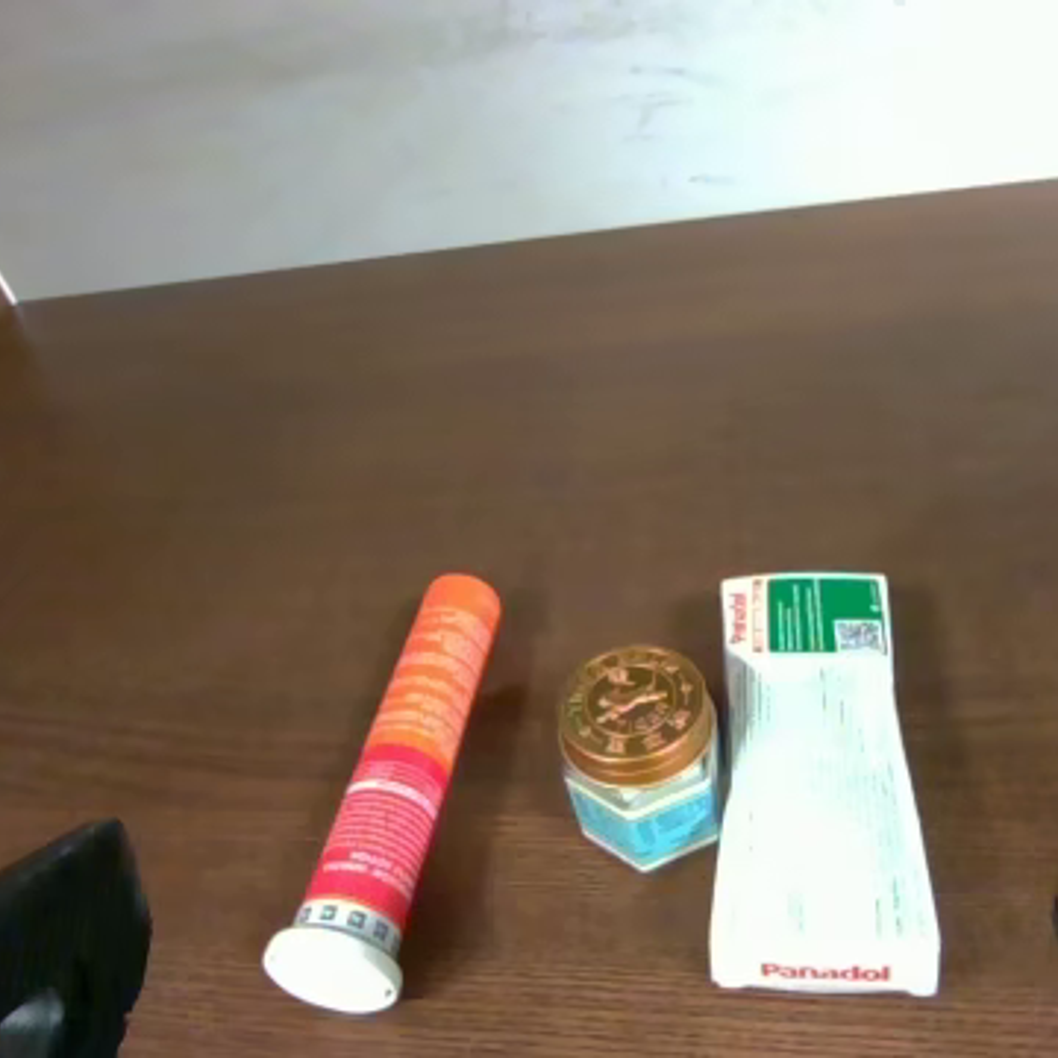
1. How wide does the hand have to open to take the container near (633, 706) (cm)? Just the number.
3.9
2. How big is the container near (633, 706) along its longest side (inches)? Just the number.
2.4
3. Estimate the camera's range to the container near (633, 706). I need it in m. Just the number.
0.243
